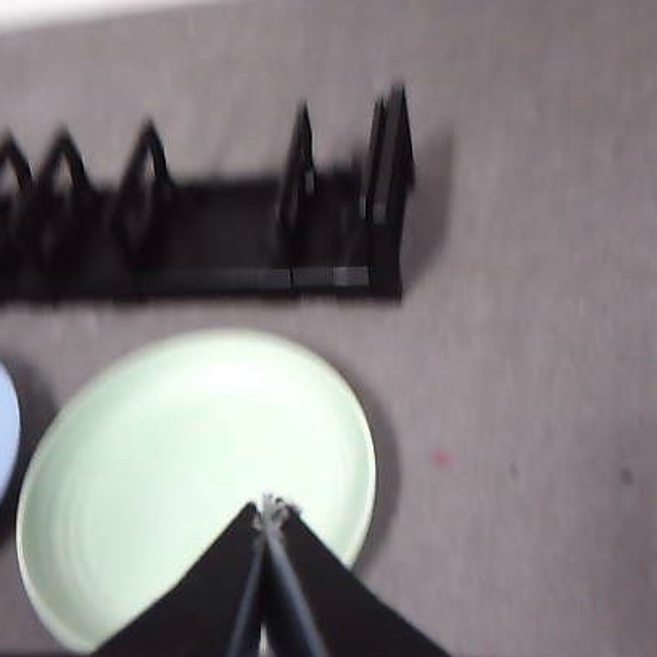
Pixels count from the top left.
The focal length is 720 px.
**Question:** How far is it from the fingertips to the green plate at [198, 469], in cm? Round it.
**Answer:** Looks like 30 cm.

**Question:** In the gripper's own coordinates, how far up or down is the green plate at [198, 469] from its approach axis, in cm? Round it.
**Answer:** It's 13 cm down.

